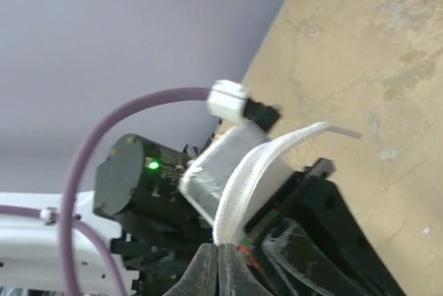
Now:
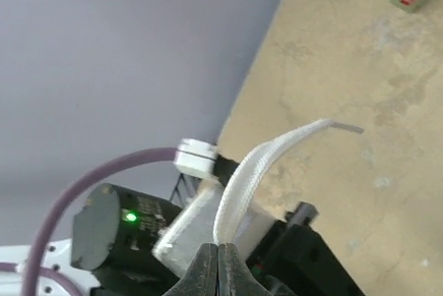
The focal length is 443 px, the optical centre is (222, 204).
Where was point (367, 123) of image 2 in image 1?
[376, 99]
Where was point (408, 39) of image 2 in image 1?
[423, 16]
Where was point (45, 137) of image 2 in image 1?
[53, 102]
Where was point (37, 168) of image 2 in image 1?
[43, 132]
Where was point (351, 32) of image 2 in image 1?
[365, 9]
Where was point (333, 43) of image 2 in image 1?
[347, 20]
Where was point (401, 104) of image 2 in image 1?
[412, 79]
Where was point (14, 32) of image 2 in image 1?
out of view
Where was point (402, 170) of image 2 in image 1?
[409, 142]
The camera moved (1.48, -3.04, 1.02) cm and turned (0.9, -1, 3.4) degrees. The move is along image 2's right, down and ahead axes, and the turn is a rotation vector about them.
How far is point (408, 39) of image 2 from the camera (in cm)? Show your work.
Same point in image 1: (423, 16)
Lens distortion: small
Corrected for the turn = (423, 16) rotated by (-0.9, 1, -3.4) degrees = (420, 11)
Shift in y = 11 - 39 = -28 px
Pixels from centre = 11 - 204 = -193 px
Depth = (focal length * move down - pixels from centre * move ahead) / shift = (443 * (-3.04) - (-193) * 1.02) / (-28) = (-1346.72 - (-196.86)) / (-28) = -1149.86 / (-28) = 41.1 cm
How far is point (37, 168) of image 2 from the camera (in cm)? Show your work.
Same point in image 1: (43, 132)
Lens distortion: small
Corrected for the turn = (43, 132) rotated by (-0.9, 1, -3.4) degrees = (49, 150)
Shift in y = 150 - 168 = -18 px
Pixels from centre = 150 - 204 = -54 px
Depth = (focal length * move down - pixels from centre * move ahead) / shift = (443 * (-3.04) - (-54) * 1.02) / (-18) = (-1346.72 - (-55.08)) / (-18) = -1291.64 / (-18) = 71.8 cm
